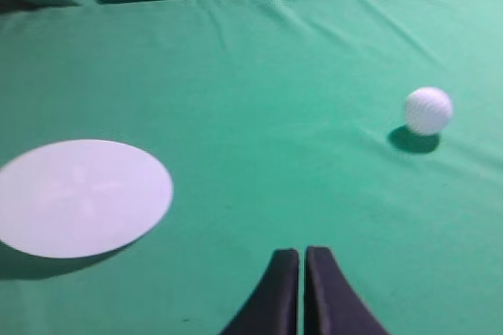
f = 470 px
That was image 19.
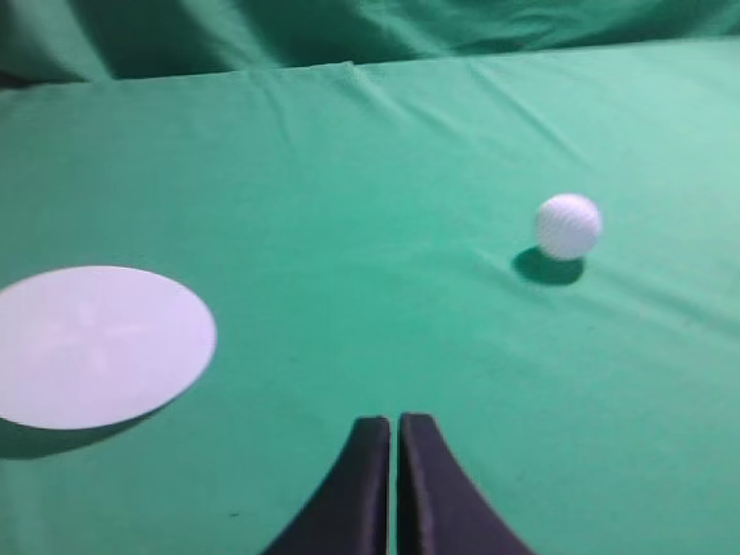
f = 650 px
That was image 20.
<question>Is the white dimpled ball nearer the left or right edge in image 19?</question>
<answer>right</answer>
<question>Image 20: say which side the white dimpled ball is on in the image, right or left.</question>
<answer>right</answer>
